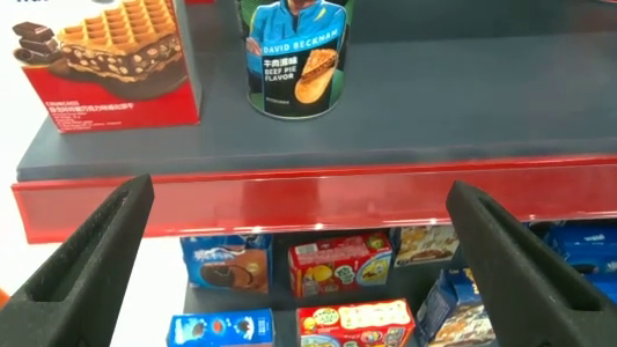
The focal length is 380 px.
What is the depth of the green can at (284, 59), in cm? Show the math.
Real size ≈ 5.9 cm
Opposite edges: (245, 59), (344, 59)
Size in the image = 344 - 245 = 99 px
Distance = focal length × real size / size in the image = 380 × 5.9 / 99 = 22.6 cm
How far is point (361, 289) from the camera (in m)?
0.584
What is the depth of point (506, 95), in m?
0.259
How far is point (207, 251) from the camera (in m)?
0.544
